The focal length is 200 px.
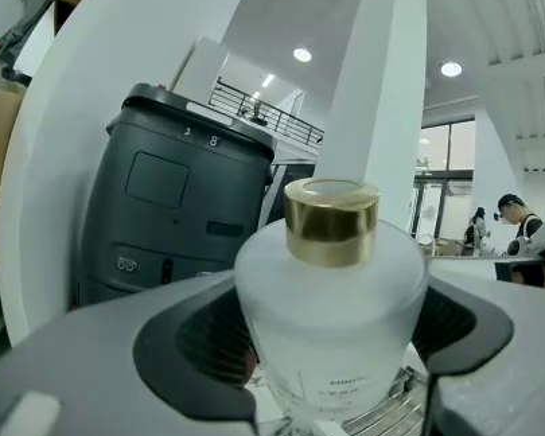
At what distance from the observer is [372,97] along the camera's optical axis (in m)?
0.417

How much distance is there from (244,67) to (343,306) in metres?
6.415

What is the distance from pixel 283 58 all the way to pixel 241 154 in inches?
219.96

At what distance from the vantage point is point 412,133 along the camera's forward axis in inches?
17.55

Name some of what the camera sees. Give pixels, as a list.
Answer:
- gold cap (330, 222)

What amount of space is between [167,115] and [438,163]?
6.958 metres

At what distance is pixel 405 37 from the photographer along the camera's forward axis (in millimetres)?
380

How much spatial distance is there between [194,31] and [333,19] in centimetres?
379.9

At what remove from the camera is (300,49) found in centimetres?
401.3

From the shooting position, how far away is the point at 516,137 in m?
1.485

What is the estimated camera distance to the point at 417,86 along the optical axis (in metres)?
0.427

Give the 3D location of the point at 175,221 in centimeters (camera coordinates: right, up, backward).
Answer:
(-27.6, -1.6, -59.5)

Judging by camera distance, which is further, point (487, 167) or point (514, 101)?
point (487, 167)

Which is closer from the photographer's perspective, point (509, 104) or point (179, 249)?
point (179, 249)

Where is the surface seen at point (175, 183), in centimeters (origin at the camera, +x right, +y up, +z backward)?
(-27.5, 8.7, -57.6)

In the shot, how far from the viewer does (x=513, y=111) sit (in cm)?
110.1

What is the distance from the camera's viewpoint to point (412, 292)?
0.073 metres

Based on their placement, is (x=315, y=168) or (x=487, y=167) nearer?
(x=315, y=168)
